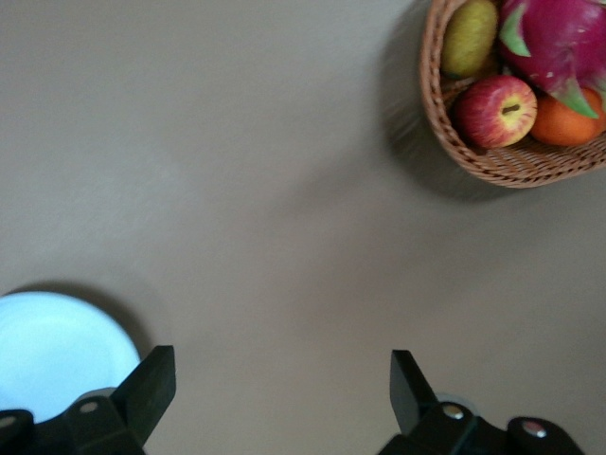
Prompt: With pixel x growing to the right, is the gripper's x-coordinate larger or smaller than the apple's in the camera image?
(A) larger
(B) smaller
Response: (B)

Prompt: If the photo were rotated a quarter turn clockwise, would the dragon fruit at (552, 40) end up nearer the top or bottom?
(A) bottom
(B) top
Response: (A)

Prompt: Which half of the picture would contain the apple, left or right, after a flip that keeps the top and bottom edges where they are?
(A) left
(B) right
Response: (A)

